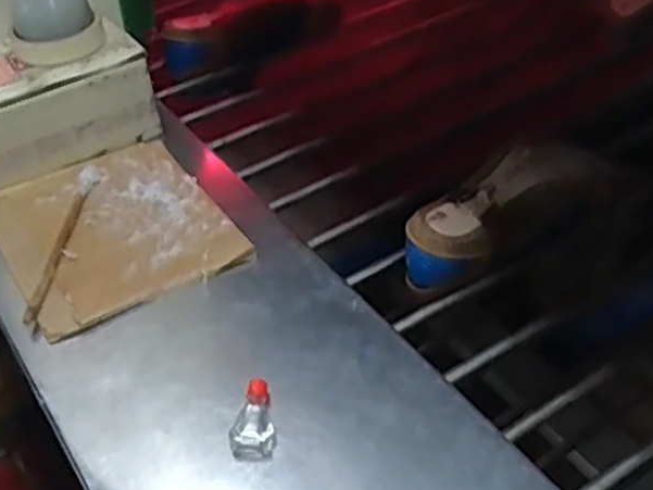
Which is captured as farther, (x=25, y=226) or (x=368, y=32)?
(x=368, y=32)

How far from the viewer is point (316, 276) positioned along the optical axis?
630 mm

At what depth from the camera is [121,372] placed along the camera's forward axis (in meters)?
0.563

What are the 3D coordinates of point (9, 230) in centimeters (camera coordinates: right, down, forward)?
(-28.1, -1.2, 70.2)

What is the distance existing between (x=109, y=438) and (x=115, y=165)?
30.2cm

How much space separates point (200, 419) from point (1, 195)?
0.327 m

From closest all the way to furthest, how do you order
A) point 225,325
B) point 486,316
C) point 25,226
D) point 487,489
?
point 487,489 < point 225,325 < point 25,226 < point 486,316

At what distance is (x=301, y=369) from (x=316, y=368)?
0.035ft

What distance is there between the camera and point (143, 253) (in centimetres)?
64.7

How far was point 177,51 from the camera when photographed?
3.093 ft

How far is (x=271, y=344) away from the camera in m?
0.576

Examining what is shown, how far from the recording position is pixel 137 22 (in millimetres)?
930

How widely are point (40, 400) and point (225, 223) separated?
8.23 inches

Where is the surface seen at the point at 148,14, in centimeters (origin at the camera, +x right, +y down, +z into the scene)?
(-20.7, -26.8, 92.9)

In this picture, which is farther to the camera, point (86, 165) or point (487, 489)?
point (86, 165)

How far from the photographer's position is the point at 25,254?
667 millimetres

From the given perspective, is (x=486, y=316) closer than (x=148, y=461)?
No

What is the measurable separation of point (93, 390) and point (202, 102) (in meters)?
0.454

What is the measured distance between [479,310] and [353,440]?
49.3cm

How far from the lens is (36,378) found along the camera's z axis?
57.5 cm

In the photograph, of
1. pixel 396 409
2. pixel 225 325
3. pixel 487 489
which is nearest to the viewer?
pixel 487 489

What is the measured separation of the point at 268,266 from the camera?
0.641 m

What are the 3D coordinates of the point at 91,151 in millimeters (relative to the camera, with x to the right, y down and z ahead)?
(-224, -89, 758)
